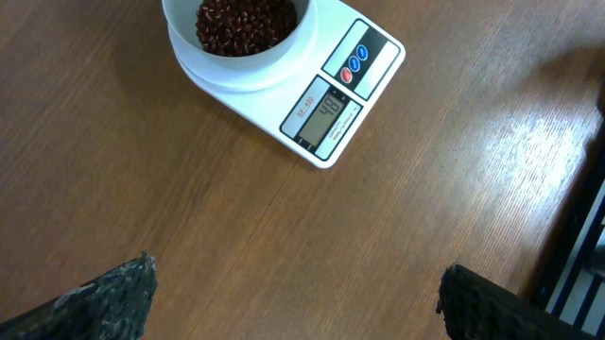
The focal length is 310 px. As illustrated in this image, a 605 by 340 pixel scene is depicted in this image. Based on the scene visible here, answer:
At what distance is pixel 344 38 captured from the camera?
30.5 centimetres

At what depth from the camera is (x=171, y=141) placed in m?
0.31

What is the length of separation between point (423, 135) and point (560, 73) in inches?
6.48

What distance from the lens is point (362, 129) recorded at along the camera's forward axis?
313 mm

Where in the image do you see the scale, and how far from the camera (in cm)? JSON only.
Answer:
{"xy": [342, 93], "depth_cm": 30.0}

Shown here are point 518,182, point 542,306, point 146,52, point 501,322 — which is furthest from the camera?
point 146,52

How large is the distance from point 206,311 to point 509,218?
0.31m

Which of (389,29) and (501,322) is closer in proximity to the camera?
(501,322)

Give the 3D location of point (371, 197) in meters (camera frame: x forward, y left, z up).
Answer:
(0.303, -0.067, -0.027)

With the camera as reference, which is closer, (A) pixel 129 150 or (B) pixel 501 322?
(B) pixel 501 322

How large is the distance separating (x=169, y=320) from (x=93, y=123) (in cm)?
21.4

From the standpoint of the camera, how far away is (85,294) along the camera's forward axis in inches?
2.70

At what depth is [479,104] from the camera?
0.32 meters

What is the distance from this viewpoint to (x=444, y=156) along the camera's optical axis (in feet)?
1.01

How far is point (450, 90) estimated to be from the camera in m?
0.32

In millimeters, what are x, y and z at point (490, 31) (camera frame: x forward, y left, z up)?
(329, -203, 151)

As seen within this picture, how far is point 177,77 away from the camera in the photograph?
1.060 feet

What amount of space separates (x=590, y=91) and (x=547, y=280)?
0.20 metres
